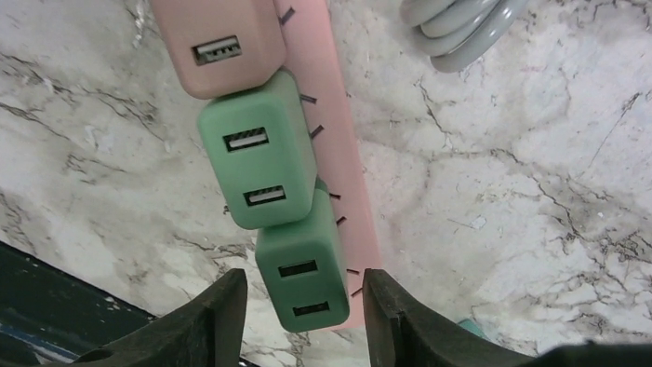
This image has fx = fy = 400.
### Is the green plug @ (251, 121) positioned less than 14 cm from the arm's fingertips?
yes

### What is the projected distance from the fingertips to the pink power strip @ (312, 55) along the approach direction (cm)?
The pink power strip @ (312, 55): 5.7 cm.

